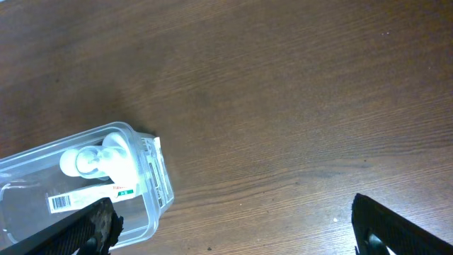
How far sideways must you move the gripper to be aligned with the container @ (33,180) in inches?
left: 12.3 inches
Is the gripper to the left of the barcode @ (60,202) in the image?
no
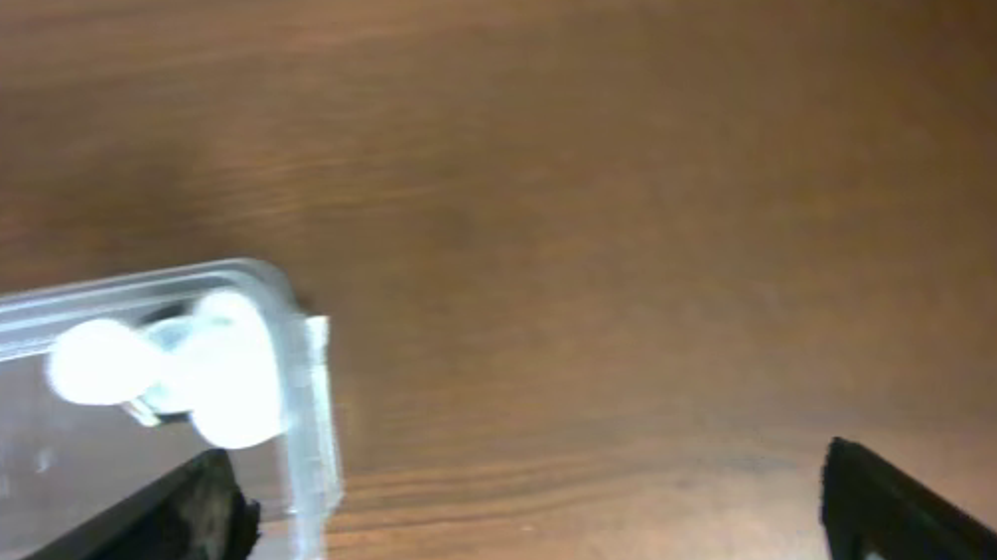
How far sideways must you move the gripper to be aligned with the container @ (4,461) in inches?
left: 10.3 inches
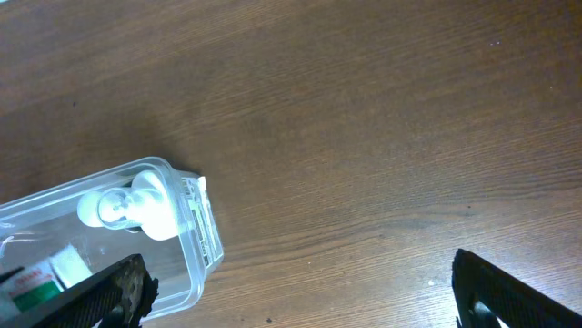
How far sideways must you move the gripper to be aligned with the container @ (43,227) in inches?
left: 12.4 inches
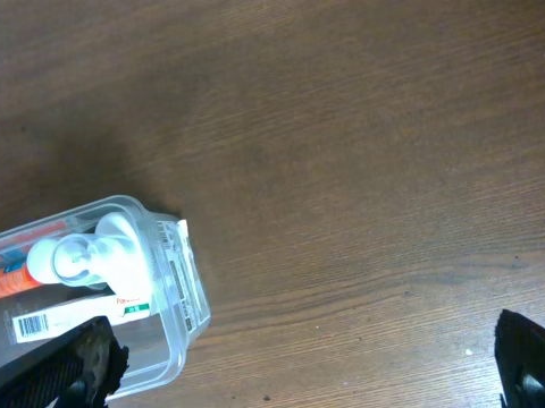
How far sideways must you move the gripper to be aligned with the barcode @ (33,324) in inches?
left: 8.5 inches
